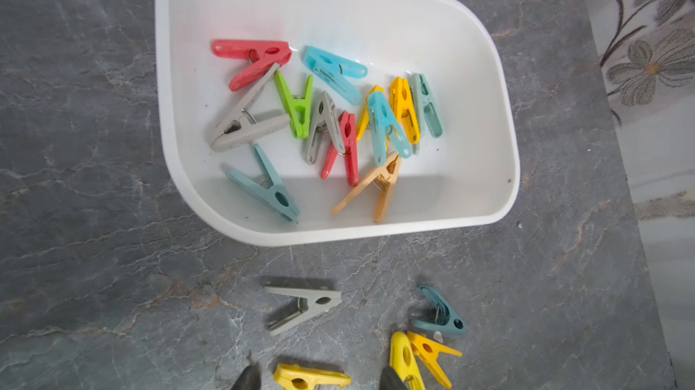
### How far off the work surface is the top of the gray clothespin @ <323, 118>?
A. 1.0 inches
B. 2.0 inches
A

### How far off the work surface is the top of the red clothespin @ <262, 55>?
0.6 inches

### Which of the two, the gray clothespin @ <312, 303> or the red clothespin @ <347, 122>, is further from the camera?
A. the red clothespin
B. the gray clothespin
A

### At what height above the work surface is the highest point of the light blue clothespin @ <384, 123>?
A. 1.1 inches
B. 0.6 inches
A

